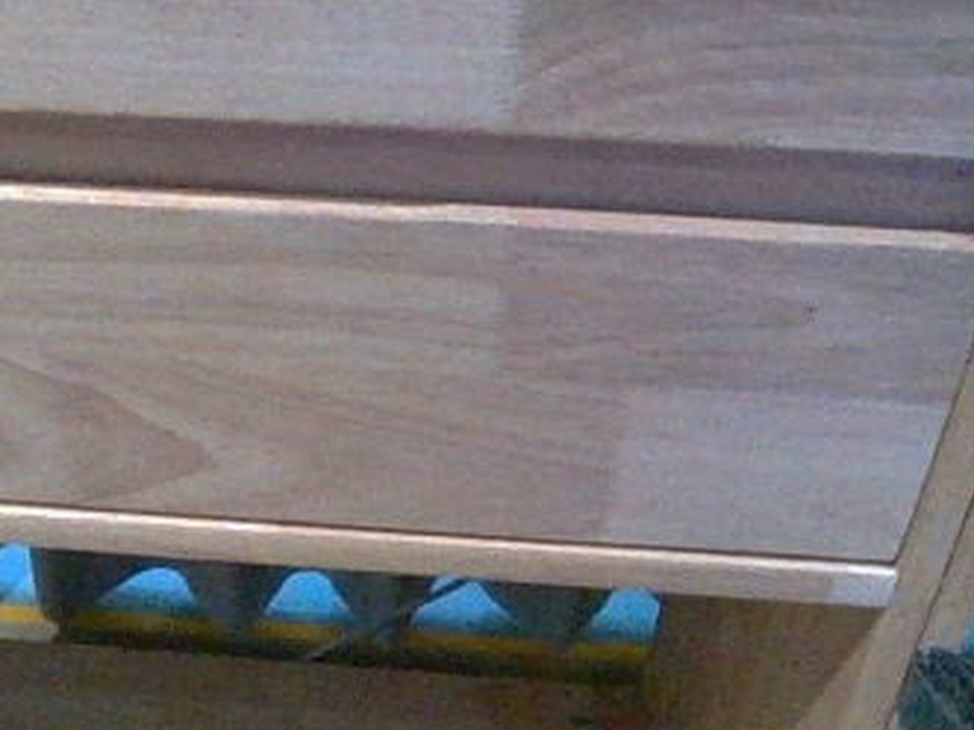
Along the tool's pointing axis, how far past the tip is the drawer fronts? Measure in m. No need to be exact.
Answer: 0.30 m from the fingertips.
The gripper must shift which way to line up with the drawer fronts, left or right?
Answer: Should be left.
